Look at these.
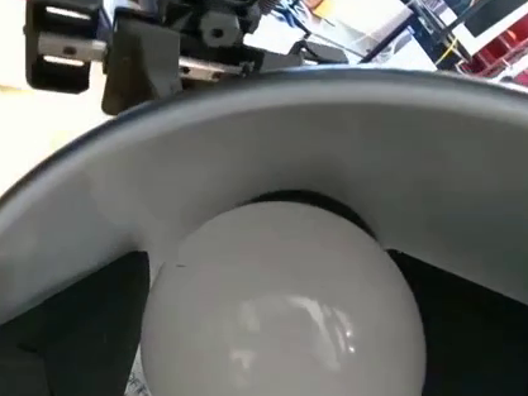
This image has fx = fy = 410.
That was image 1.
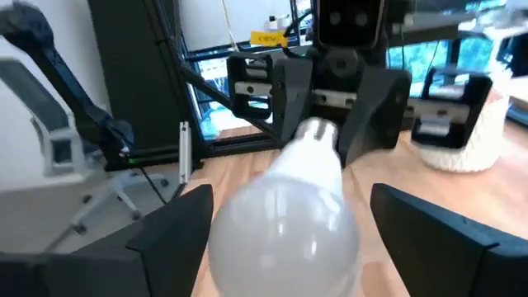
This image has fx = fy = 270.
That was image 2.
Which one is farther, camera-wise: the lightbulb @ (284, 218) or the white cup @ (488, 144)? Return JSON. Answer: {"result": "white cup"}
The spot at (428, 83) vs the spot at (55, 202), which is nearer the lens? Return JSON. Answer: {"result": "spot at (428, 83)"}
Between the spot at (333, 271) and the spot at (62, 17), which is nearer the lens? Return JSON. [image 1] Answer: {"result": "spot at (333, 271)"}
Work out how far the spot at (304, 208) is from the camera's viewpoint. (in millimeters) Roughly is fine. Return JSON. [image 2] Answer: {"result_mm": 87}
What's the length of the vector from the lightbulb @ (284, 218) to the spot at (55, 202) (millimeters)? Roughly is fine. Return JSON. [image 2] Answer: {"result_mm": 2842}
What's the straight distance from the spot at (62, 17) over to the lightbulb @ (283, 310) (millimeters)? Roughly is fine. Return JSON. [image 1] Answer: {"result_mm": 175}
